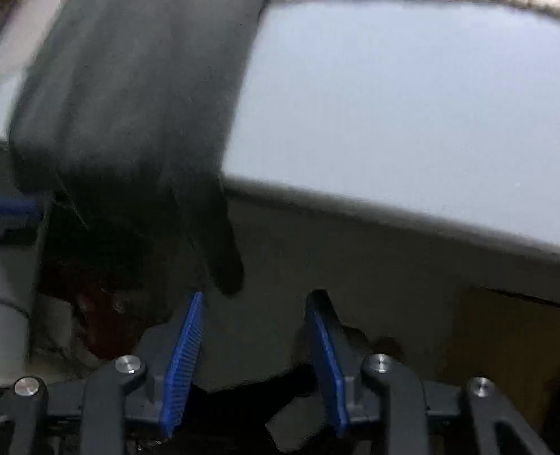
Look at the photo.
What's the z-distance of the spot at (237,59) from the camera, in inches? Use a full sentence.
Answer: The spot at (237,59) appears at a camera distance of 4 inches.
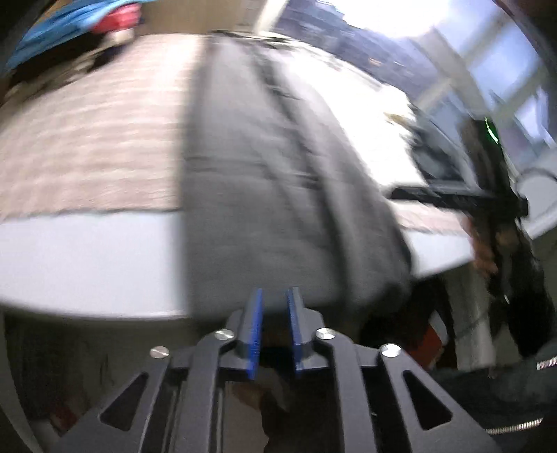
What's the z-distance of the spot at (312,181) from the camera, in inches? Use a full sentence.
Answer: The spot at (312,181) appears at a camera distance of 8 inches.
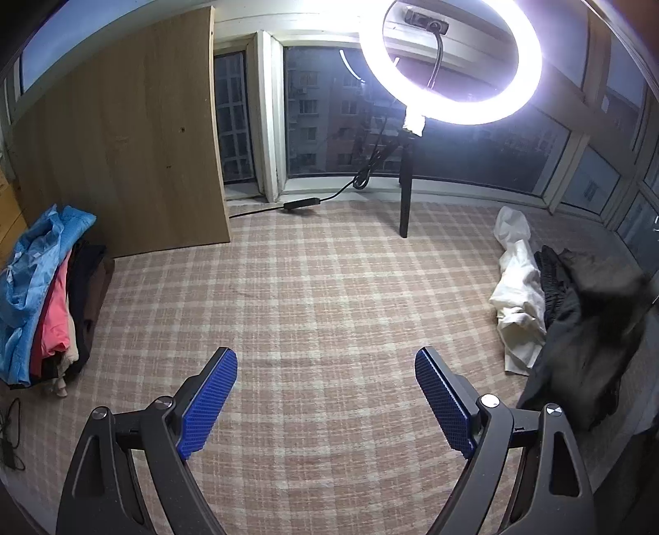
What's the z-distance of the spot at (460,367) from the camera, in inches? Use a full sentence.
Answer: The spot at (460,367) appears at a camera distance of 11 inches.
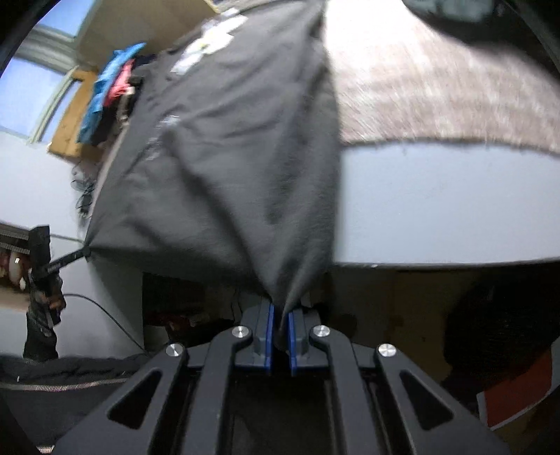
What's the z-distance of the spot at (315,229) from the camera, in inches? Use a full sentence.
Answer: The spot at (315,229) appears at a camera distance of 5 inches.
